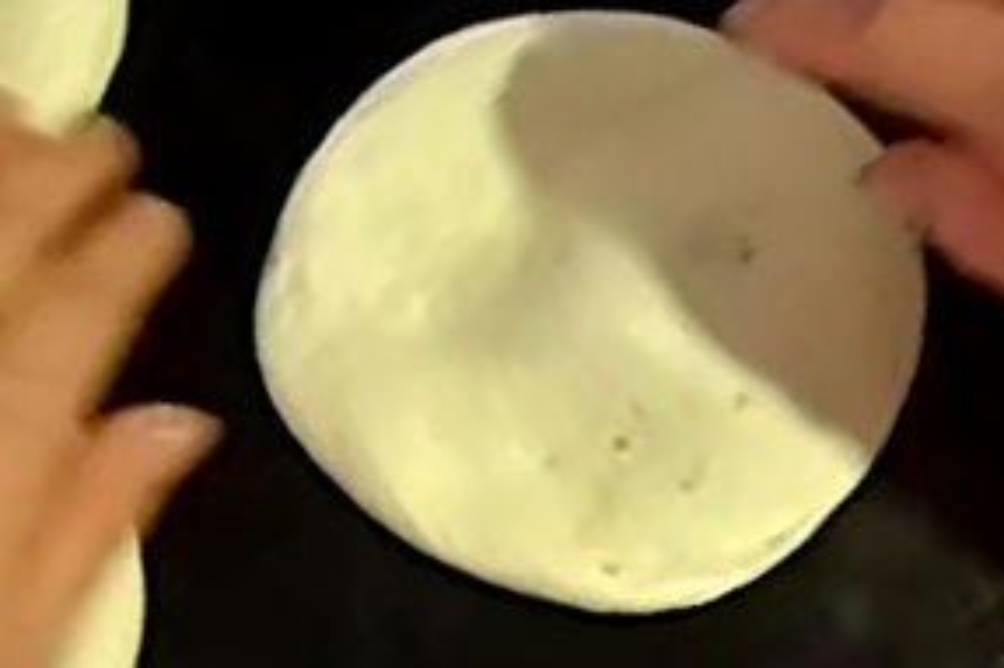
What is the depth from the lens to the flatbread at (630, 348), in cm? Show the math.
Edge pixels: (255, 303), (928, 303)
Actual span parallel to the image plane ≈ 13.7 cm
Span in pixels = 928 − 255 = 673 px
Focal length ≈ 2190 px
Depth = focal length × actual span / span in pixels = 2190 × 13.7 / 673 = 44.6 cm
